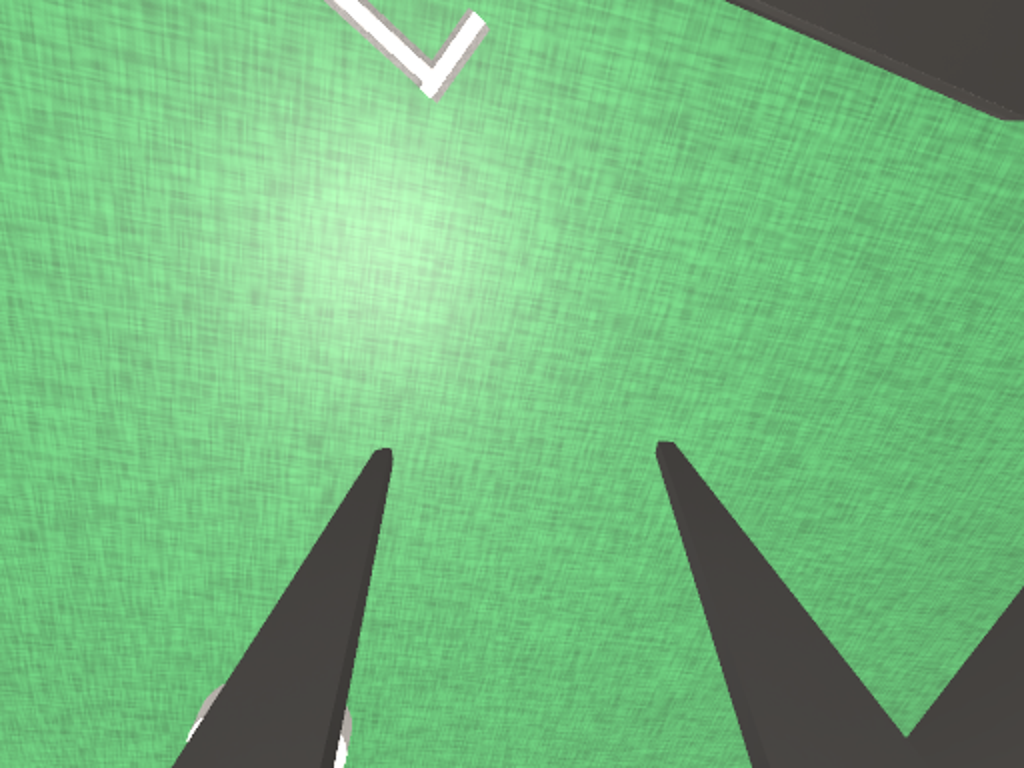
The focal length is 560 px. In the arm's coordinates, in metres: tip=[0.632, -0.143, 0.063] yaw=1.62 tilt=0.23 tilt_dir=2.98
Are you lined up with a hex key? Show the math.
Hex key: pixel (409, 53)
Where the gripper would land: (503, 324)
Error right in the image ≈ -0.030 m
Error up in the image ≈ 0.102 m
Image right, in the arm's axes = (cos(yaw), sin(yaw)) = (cos(1.62), sin(1.62)) = (-0.049, 0.999)
Image up, in the arm's axes = (-sin(yaw), cos(yaw)) = (-0.999, -0.049)
Move = error right * image right + error up * image up = -0.030 * (-0.049, 0.999) + 0.102 * (-0.999, -0.049) = (-0.100, -0.035) m
Goal = tip + move = (0.632, -0.143) + (-0.100, -0.035) = (0.532, -0.178) m
Distance to move = sqrt((-0.100)^2 + (-0.035)^2) = 0.106 m
Lined up (within 0.02 m)? 0.106 >= 0.02, so no
